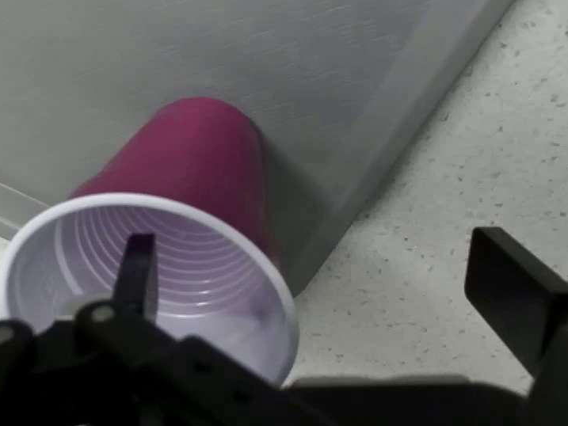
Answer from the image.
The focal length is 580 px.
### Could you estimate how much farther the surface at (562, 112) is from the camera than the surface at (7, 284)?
around 10.4 cm

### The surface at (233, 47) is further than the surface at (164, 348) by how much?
around 15.7 cm

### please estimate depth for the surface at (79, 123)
around 27.5 cm

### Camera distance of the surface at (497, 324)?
around 15.5 cm

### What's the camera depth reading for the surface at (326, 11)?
around 24.5 cm

